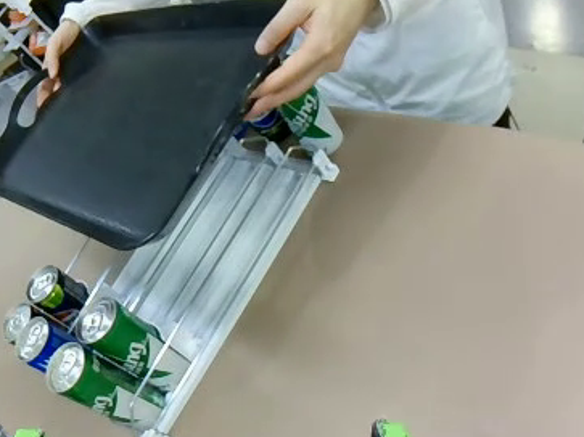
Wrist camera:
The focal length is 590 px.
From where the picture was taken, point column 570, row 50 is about 177.7 centimetres away.
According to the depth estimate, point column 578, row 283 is 48.5 centimetres from the camera.
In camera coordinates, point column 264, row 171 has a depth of 76.5 centimetres.
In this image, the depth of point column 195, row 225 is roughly 77.4 centimetres.
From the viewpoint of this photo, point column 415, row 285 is 58.9 centimetres away.
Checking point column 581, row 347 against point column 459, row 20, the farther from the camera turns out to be point column 459, row 20.
